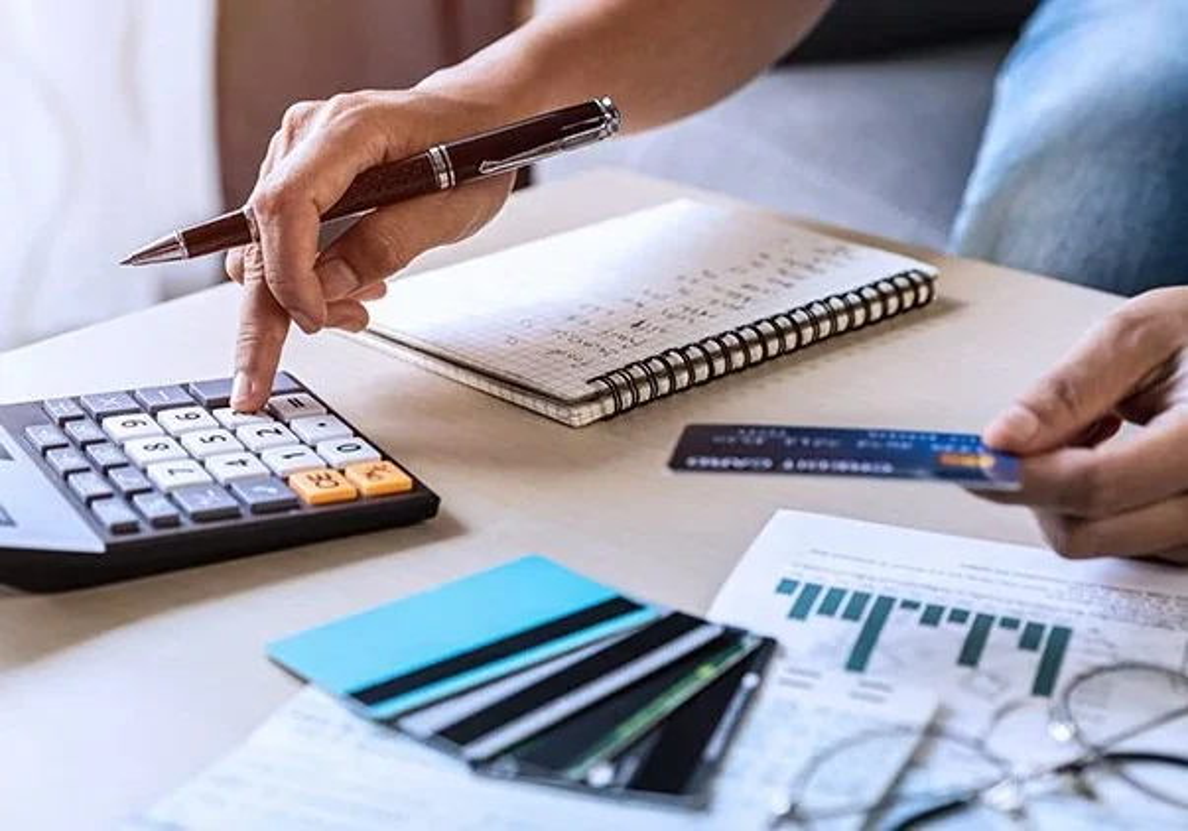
1. width of the pen near (414,178)? Tell me briefly.
Width-wise, the pen near (414,178) comes in at 10mm.
2. wondering how long the pen near (414,178) is
Answer in a sentence.
The true length of the pen near (414,178), not its pixel size, is 143mm.
3. camera to the blue credit card near (458,635) distance pls
Answer in a sentence.
The camera sees the blue credit card near (458,635) at a depth of 614mm.
4. How big is the blue credit card near (458,635) along its longest side? Answer in a sentence.
The estimated length of the blue credit card near (458,635) is 85mm.
5. Give me the depth of the spiral notebook. Tell me briefly.
The scene depth at the spiral notebook is 784mm.
